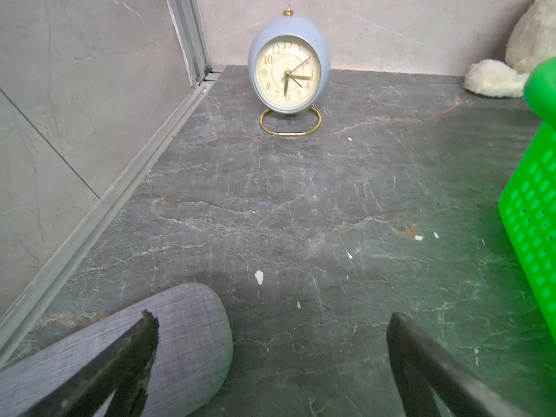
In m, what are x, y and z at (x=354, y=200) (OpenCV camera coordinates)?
(0.069, -0.007, 0.214)

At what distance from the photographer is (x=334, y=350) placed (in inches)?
5.87

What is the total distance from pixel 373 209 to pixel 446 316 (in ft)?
0.282

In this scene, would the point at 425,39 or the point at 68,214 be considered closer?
the point at 68,214

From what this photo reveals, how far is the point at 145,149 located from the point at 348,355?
32.9cm

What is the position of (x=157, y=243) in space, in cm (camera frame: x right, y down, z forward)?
(-10.4, 2.7, 19.8)

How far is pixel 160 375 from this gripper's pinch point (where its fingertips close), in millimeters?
65

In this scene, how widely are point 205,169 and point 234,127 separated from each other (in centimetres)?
7.3

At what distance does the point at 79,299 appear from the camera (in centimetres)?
17.4

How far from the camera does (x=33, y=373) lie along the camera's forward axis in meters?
0.118

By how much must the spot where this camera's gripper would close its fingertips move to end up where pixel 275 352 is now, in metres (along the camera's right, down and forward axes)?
(0.001, 0.037, 0.052)

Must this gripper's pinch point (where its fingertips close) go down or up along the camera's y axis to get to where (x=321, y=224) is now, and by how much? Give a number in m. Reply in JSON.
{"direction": "up", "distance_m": 0.035}

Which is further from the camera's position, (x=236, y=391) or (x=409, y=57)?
(x=409, y=57)

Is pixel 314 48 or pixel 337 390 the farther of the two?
pixel 314 48

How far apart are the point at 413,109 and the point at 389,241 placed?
0.626 feet

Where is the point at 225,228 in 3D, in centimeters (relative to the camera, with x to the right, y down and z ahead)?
(-4.7, 1.6, 20.4)

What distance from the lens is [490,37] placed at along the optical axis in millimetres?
317

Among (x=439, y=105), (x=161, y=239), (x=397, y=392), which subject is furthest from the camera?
(x=439, y=105)

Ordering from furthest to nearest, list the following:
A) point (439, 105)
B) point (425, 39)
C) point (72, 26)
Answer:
point (425, 39) → point (439, 105) → point (72, 26)

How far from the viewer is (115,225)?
21.1 centimetres

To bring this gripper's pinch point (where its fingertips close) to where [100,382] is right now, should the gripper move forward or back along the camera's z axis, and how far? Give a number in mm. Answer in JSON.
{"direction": "back", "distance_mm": 31}

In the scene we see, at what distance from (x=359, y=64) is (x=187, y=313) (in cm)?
41.4

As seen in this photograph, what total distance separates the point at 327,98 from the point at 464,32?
20.8 centimetres

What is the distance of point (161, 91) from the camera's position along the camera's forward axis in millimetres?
353

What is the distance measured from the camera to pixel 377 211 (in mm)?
206

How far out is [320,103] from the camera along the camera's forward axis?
1.021 ft

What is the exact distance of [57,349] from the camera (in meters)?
0.125
